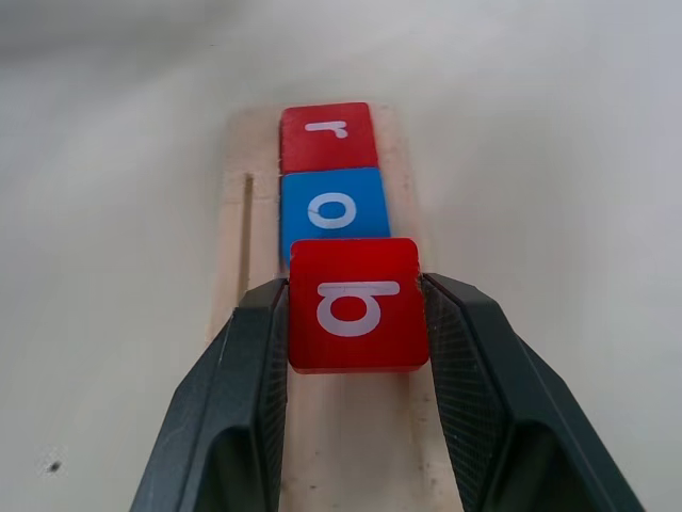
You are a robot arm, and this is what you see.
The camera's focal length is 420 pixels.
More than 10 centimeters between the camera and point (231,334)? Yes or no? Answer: No
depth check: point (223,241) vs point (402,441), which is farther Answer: point (223,241)
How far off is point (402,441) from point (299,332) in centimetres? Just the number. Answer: 3.7
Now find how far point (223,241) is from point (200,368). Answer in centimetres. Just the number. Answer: 6.8
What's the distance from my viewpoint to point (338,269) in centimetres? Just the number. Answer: 10.3
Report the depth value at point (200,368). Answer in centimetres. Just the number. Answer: 6.6
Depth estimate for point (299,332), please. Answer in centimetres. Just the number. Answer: 9.7
